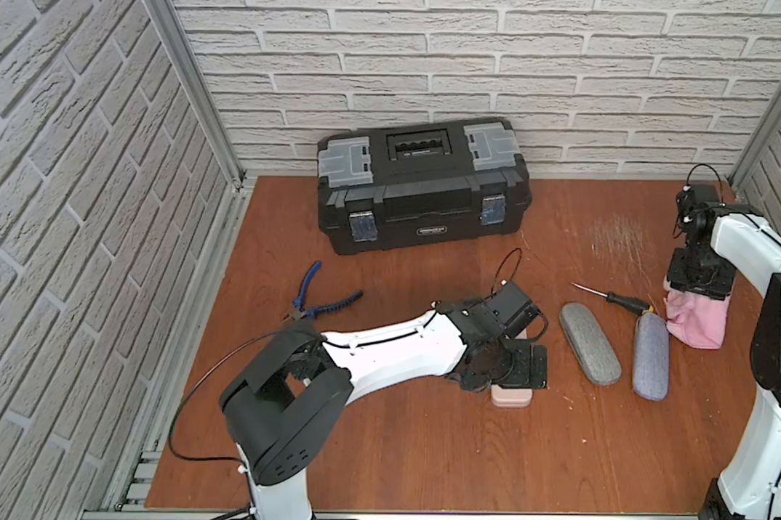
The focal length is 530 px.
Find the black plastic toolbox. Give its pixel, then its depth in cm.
(418, 184), 97.4 cm
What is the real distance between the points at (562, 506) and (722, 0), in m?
0.900
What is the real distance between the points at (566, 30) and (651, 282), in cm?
51.8
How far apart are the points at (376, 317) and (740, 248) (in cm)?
63.4
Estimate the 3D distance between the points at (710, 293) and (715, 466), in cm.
27.5
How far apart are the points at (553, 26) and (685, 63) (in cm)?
28.0
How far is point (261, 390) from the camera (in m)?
0.485
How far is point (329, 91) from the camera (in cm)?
110.0
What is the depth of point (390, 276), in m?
1.058
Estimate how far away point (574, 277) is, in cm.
106.0
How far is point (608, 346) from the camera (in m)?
0.930
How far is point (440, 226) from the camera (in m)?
1.054
